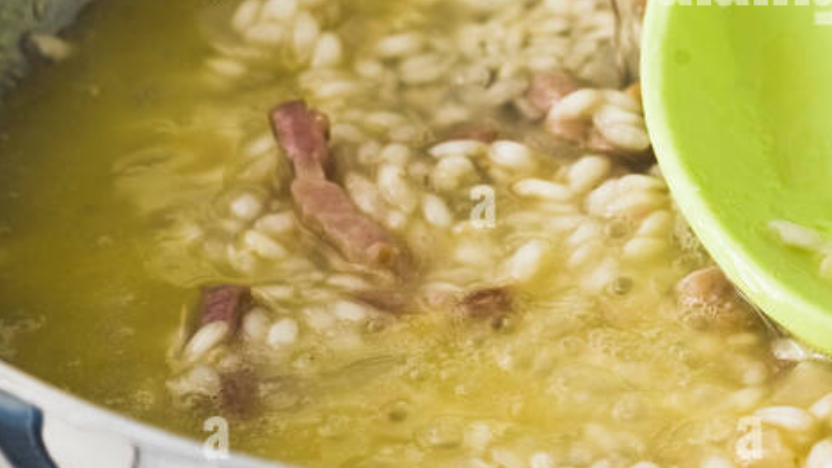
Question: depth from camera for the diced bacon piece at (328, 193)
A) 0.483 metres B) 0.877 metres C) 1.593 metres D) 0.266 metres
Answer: A

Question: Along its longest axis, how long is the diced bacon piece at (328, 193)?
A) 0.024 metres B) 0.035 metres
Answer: A

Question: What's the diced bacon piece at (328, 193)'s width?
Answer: 0.007 metres

